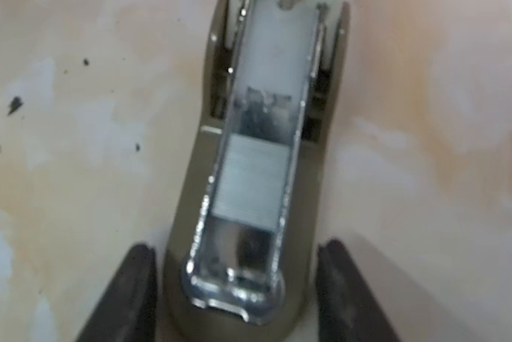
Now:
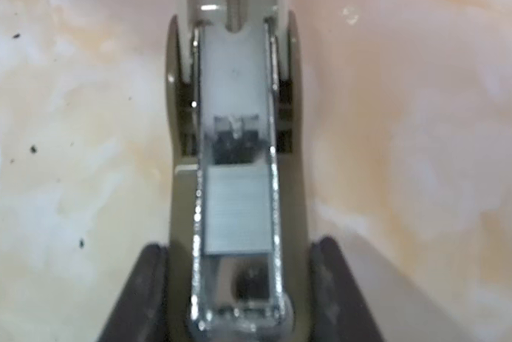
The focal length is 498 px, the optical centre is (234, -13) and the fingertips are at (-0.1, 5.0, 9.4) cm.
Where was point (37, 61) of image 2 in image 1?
out of view
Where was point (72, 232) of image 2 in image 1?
[127, 137]
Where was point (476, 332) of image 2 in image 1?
[503, 238]
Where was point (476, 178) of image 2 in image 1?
[507, 102]
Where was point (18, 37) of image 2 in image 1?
out of view
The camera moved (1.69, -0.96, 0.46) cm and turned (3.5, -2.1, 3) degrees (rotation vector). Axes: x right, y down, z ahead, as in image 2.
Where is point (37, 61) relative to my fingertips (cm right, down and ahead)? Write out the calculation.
Same point in image 1: out of view, so can't triangulate
Depth ≈ 13.2 cm
Right of the camera ≈ -5.2 cm
Down from the camera ≈ 1.8 cm
From the fingertips = (right, down, depth) - fingertips = (-5.2, 1.8, 13.2) - (-0.1, 5.0, 9.4) = (-5.1, -3.2, 3.8) cm
Between the fingers? no
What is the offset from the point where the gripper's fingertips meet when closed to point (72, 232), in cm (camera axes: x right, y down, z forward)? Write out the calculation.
Same point in image 1: (127, 137)
Lens distortion: small
Corrected for the turn = (127, 137) rotated by (-3.5, 2.1, -3) degrees = (153, 175)
Shift in x = 153 - 72 = 81 px
Pixels from centre = 153 - 234 = -81 px
Depth = (focal length × move right - pixels from centre × move ahead) / shift = (498 × 1.69 - (-81) × 0.46) / 81 = (841.62 - (-37.26)) / 81 = 878.88 / 81 = 10.9 cm
Right of the camera ≈ -3.6 cm
Down from the camera ≈ 5.0 cm
From the fingertips = (right, down, depth) - fingertips = (-3.6, 5.0, 10.9) - (-0.1, 5.0, 9.4) = (-3.5, 0.0, 1.5) cm
Between the fingers? maybe
